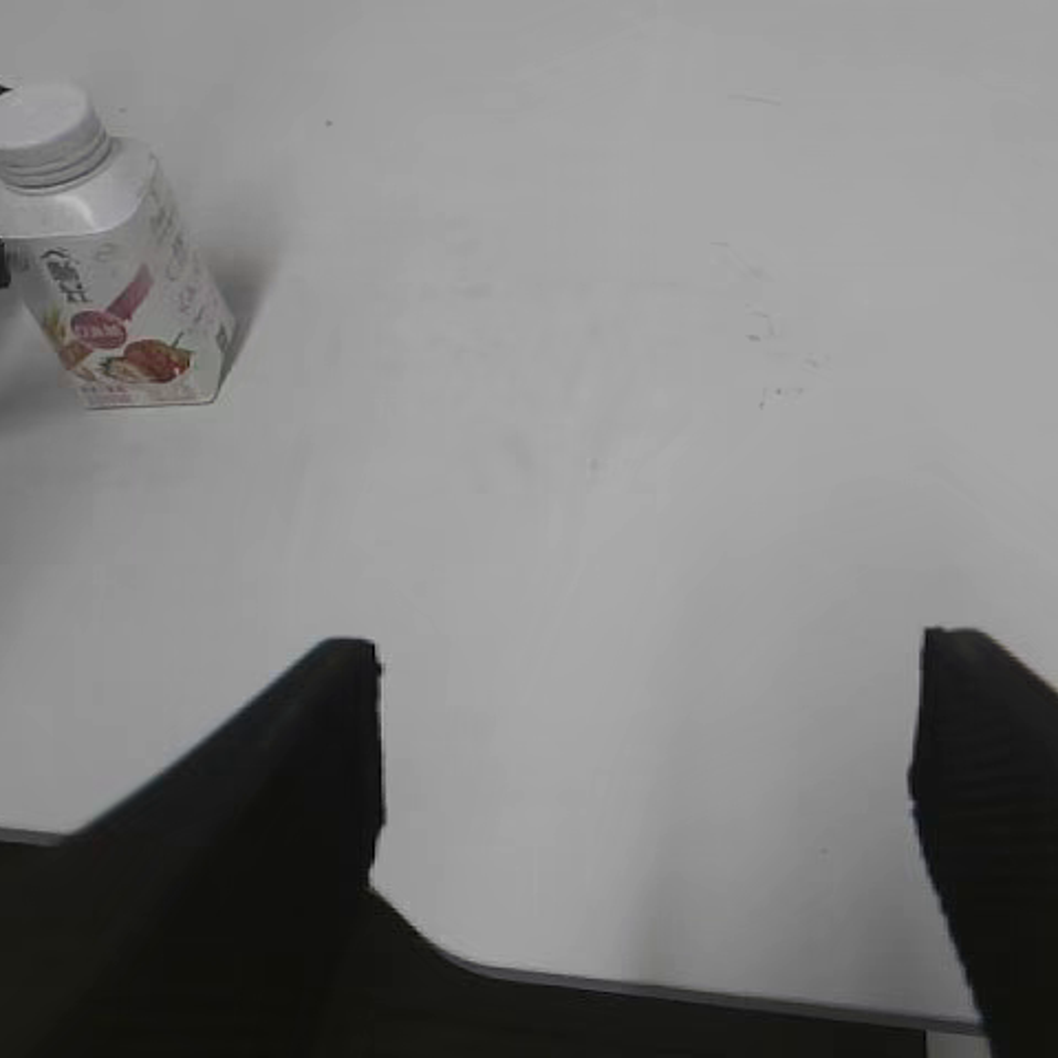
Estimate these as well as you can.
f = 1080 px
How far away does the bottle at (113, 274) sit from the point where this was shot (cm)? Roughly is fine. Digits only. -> 38
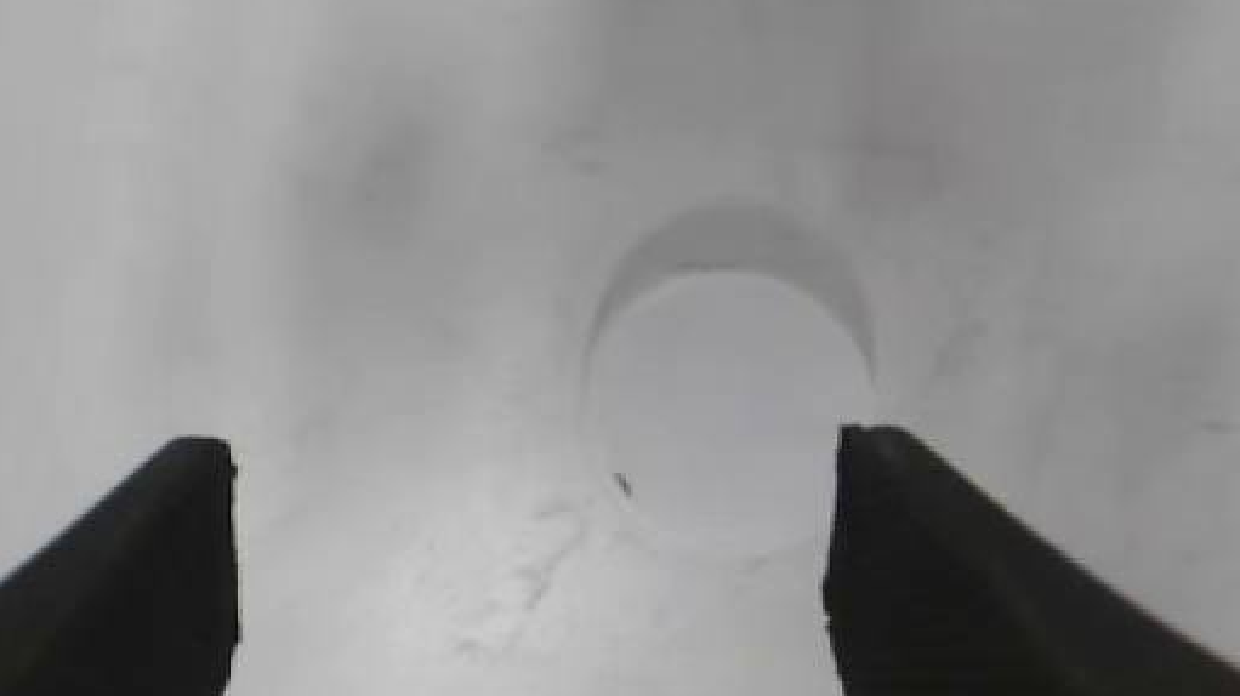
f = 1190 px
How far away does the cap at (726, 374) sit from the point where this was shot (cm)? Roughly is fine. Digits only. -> 15
